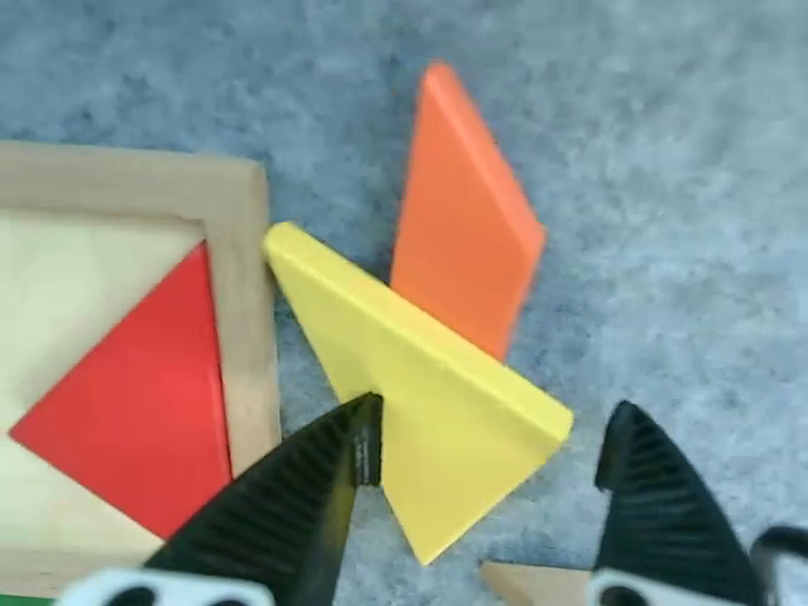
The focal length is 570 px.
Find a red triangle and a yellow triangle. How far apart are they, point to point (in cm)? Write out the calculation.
Red triangle: at (133, 422), depth ≈ 12.4 cm
Yellow triangle: at (470, 428), depth ≈ 11.2 cm
Gap across the image ≈ 7.2 cm
Depth gap = 12.4 − 11.2 = 1.2 cm
Total distance = √(gap across the image² + depth gap²) = √(7.2² + 1.2²) = 7.3 cm
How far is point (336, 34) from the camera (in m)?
0.097
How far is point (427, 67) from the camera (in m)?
0.099
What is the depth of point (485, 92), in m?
0.101
